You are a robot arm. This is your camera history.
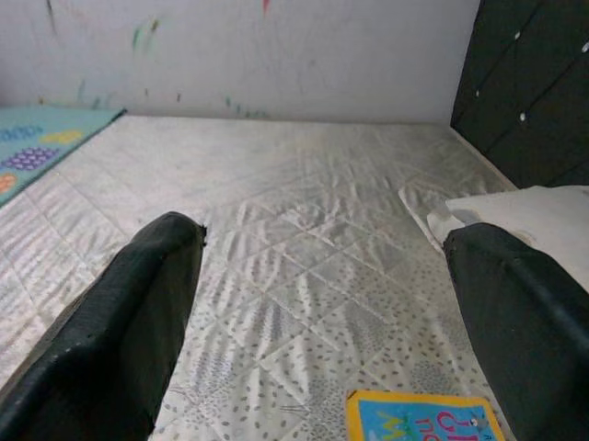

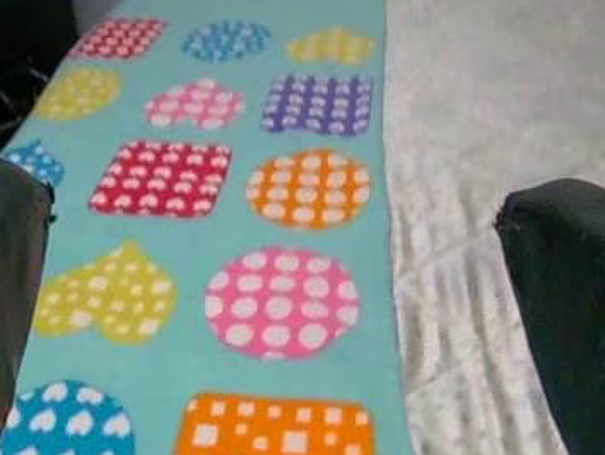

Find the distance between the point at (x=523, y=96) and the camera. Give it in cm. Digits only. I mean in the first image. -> 98.3
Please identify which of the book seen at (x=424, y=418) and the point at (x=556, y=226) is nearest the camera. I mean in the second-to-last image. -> book seen at (x=424, y=418)
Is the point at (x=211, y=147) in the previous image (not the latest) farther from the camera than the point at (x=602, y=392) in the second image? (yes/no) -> yes
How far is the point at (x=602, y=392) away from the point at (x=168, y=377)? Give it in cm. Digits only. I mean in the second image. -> 49.5
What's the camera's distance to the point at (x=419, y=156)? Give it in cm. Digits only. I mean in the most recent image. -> 79.3
